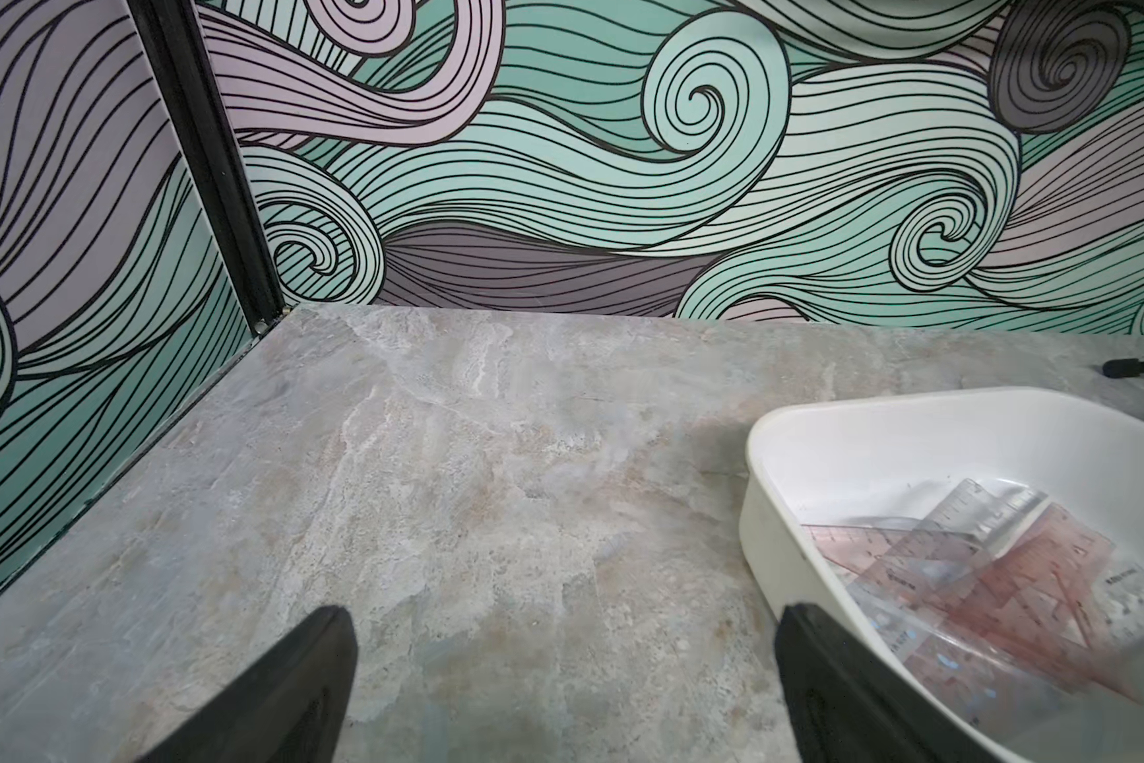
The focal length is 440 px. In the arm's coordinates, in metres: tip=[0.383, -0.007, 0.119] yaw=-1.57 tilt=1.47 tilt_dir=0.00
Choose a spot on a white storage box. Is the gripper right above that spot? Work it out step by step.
White storage box: pixel (848, 461)
Spot straight below the gripper: below the image
Gap right in the image ≈ 0.166 m
Gap up in the image ≈ 0.139 m
Image right, in the arm's axes = (cos(yaw), sin(yaw)) = (cos(-1.57), sin(-1.57)) = (0.001, -1.000)
Image up, in the arm's axes = (-sin(yaw), cos(yaw)) = (1.000, 0.001)
Move = gap right × image right + gap up × image up = 0.166 × (0.001, -1.000) + 0.139 × (1.000, 0.001) = (0.139, -0.166) m
Target = tip + move = (0.383, -0.007) + (0.139, -0.166) = (0.522, -0.173) m
Length of the move = √(0.139² + (-0.166)²) = 0.217 m
Lined up (within 0.02 m)? 0.217 ≥ 0.02, so no
